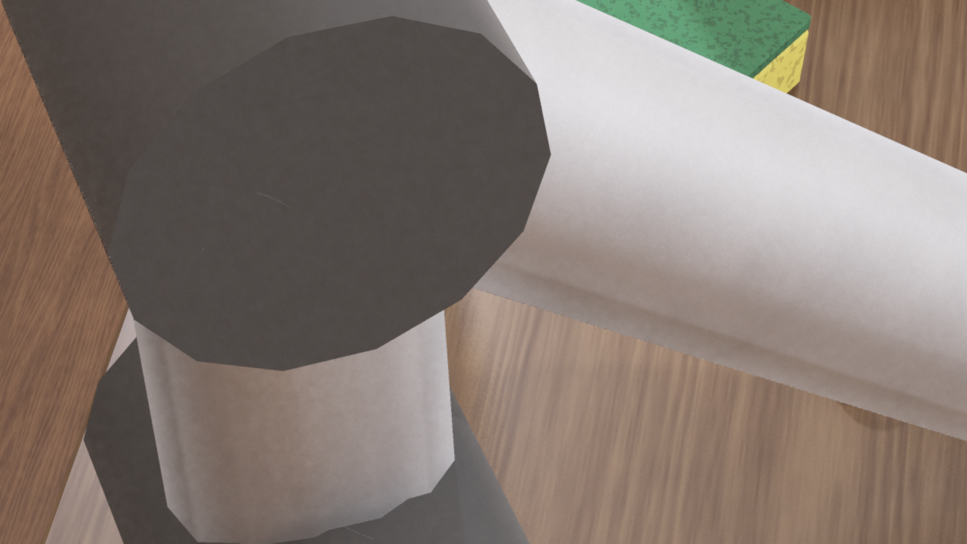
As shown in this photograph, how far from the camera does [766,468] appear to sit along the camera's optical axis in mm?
985

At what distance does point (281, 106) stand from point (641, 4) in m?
0.55

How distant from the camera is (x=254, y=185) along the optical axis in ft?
1.88

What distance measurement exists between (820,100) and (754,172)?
43.2cm

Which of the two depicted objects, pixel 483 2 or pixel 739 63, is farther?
pixel 739 63

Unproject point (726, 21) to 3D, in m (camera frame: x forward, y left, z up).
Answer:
(1.098, -0.089, 0.092)

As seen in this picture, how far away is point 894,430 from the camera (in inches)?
39.41

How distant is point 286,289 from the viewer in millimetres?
597

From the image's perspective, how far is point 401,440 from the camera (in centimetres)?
67.2

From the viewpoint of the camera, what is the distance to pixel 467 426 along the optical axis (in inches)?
28.96

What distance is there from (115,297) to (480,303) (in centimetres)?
90.9

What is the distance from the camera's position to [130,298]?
58.3cm

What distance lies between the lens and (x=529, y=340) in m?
1.02

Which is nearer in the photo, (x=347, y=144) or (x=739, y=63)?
(x=347, y=144)

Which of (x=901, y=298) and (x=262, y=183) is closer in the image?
(x=262, y=183)

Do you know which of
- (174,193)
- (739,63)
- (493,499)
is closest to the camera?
(174,193)

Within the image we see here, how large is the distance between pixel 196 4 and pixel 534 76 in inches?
3.72

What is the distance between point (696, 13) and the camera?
110.0 cm

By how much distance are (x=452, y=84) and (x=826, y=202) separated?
0.17 m

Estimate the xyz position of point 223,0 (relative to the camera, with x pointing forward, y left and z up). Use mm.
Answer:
(563, 49, 51)

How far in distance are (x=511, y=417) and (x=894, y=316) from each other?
26.4 centimetres

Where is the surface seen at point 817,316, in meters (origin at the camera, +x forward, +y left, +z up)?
(0.729, -0.081, -0.011)

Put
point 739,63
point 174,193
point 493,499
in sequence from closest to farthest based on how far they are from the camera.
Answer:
point 174,193 → point 493,499 → point 739,63
